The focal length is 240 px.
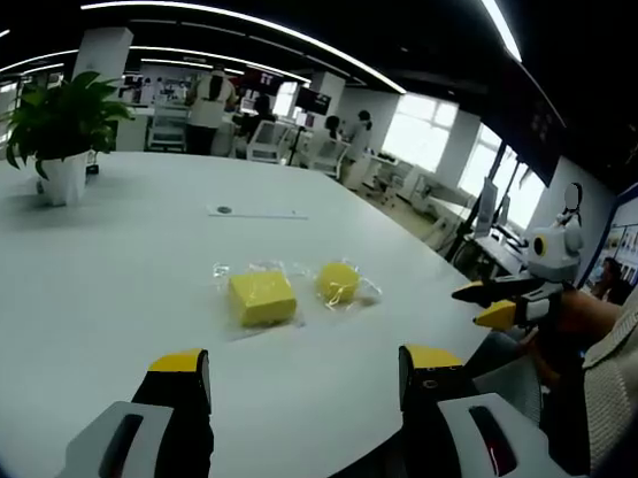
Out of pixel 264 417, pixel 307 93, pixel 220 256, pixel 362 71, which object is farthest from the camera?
pixel 362 71

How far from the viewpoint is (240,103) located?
10.190 feet

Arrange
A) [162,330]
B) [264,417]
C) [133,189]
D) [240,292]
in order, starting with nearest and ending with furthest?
[264,417] → [162,330] → [240,292] → [133,189]

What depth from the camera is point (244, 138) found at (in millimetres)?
2808

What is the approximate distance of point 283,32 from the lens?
12.028 ft

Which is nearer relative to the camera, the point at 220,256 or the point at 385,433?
the point at 385,433

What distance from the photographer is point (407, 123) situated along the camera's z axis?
16.862ft

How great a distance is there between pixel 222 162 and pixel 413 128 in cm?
535.7

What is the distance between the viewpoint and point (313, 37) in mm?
3235

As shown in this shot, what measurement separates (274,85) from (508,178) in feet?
14.61

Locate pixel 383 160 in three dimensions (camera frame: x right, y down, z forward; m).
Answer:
(1.312, -1.581, 4.626)

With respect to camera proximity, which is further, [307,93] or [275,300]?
[307,93]

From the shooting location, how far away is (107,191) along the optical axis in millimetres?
473

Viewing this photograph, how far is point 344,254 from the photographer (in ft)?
1.99

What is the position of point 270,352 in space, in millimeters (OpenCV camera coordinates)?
(-63, 152, 296)

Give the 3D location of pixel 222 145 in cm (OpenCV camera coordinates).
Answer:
(-122.2, -120.3, 277.8)

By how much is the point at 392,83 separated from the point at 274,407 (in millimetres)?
6068

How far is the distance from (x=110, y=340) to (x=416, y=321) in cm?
52.7

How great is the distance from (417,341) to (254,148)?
2.73 m

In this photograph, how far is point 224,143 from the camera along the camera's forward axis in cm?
279.7

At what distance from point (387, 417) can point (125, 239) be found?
53.4 cm

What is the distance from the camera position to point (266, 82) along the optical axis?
9.638 ft

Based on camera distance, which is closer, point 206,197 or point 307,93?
point 206,197
